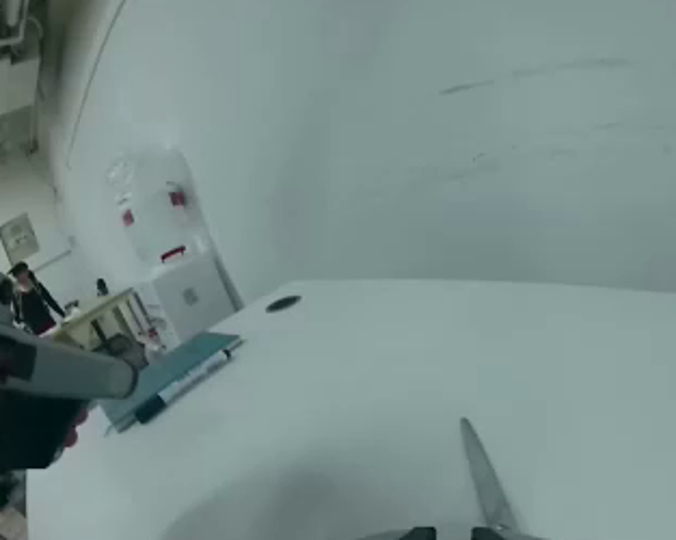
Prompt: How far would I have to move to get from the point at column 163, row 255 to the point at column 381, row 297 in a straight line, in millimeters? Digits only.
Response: 1181

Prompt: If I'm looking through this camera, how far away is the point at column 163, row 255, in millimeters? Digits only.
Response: 1382

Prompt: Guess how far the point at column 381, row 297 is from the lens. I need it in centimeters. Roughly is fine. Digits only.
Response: 50

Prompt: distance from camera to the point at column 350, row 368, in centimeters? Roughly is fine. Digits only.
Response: 33

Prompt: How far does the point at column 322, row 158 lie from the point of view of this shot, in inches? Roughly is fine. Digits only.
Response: 34

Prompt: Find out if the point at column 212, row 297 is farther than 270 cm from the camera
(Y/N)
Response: N

